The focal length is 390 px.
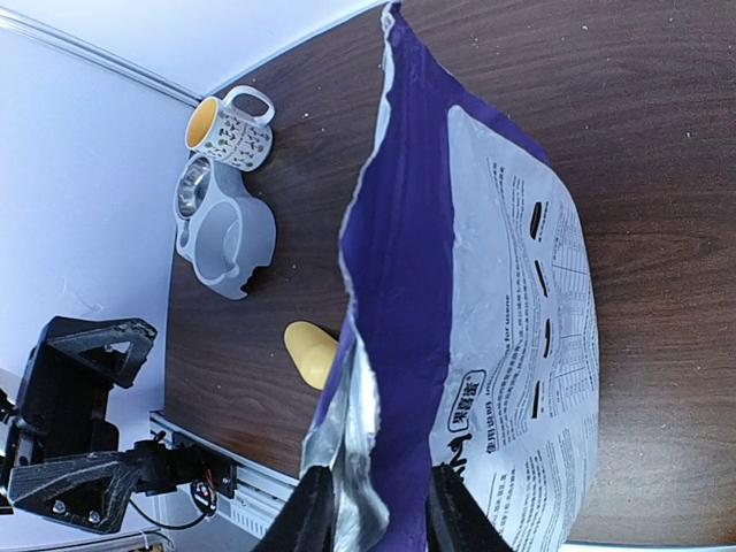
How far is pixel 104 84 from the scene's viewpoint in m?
0.631

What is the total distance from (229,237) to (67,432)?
0.481 metres

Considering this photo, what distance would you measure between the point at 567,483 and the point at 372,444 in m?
0.143

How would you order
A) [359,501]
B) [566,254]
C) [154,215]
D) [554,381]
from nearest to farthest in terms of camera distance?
[359,501], [554,381], [566,254], [154,215]

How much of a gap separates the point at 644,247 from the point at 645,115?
0.444ft

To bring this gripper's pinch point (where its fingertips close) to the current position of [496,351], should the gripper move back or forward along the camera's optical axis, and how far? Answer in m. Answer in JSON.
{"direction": "forward", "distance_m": 0.035}

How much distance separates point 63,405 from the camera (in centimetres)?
16.6

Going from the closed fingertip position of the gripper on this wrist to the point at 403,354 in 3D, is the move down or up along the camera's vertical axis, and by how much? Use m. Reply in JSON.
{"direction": "up", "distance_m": 0.035}

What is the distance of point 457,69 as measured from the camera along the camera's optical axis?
42.6 centimetres

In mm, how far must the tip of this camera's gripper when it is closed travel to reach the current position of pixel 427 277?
55

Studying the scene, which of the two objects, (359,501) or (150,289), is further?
(150,289)

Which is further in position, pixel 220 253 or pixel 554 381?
pixel 220 253

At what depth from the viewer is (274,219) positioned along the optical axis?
0.561m

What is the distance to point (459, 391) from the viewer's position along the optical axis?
0.115m

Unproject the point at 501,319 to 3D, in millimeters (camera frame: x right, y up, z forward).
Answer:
(44, -16, 129)

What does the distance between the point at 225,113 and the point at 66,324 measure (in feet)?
1.405

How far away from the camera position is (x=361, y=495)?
0.084m

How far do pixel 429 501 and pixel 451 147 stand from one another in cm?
9.6

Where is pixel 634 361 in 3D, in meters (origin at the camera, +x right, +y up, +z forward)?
(0.227, -0.077, 0.282)

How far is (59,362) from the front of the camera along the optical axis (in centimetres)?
17.5

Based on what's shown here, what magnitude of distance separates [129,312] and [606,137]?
841 millimetres

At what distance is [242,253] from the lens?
52.0 centimetres

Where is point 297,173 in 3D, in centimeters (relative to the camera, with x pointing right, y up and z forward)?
(-11.2, 14.6, 54.9)

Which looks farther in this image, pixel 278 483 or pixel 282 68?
pixel 282 68

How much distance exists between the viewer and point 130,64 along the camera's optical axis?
25.96 inches

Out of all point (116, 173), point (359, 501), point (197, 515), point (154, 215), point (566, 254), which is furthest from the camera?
point (154, 215)

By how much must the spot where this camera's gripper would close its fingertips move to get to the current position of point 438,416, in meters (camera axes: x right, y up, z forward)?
(0.018, 0.012, 0.018)
